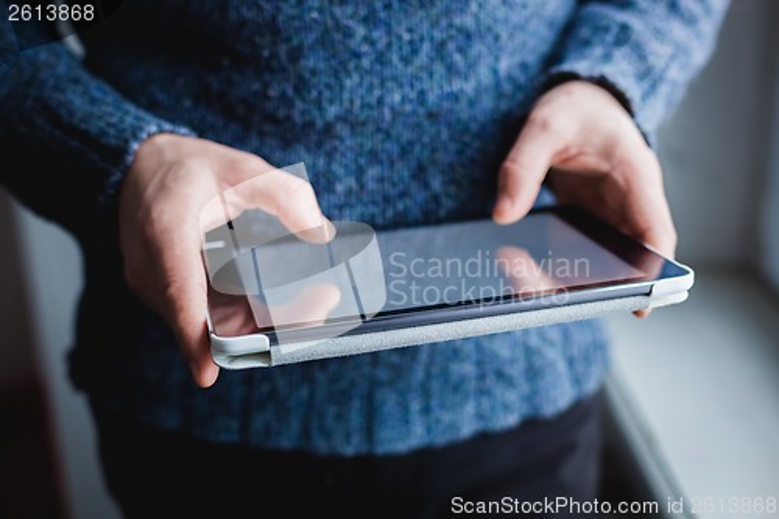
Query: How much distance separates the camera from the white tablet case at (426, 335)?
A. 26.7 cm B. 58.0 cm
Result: B.
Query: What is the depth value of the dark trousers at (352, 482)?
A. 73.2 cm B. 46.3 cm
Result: A.
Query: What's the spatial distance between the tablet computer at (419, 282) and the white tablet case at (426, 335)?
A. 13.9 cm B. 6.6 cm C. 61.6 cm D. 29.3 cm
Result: B.
